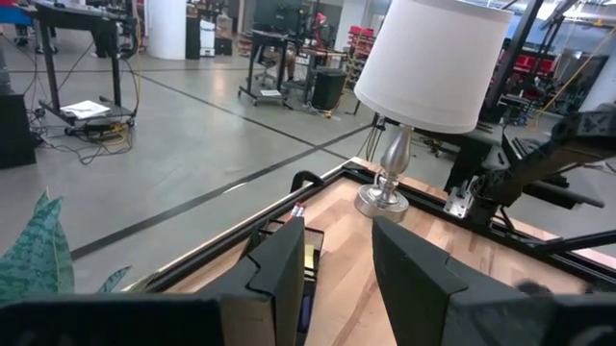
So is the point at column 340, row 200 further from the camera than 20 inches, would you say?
Yep.
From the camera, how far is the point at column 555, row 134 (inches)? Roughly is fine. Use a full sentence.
Measured from the camera, the point at column 555, row 134 is 20 inches away.
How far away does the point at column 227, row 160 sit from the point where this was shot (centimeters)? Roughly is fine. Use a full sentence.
The distance from the camera to the point at column 227, row 160 is 282 centimeters.
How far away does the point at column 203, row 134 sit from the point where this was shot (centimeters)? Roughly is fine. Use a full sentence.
The point at column 203, row 134 appears at a camera distance of 325 centimeters.
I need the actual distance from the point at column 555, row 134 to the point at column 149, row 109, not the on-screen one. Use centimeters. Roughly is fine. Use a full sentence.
Between the point at column 555, row 134 and the point at column 149, row 109, the distance is 388 centimeters.
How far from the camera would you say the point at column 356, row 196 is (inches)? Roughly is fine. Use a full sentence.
The point at column 356, row 196 lies at roughly 31 inches from the camera.
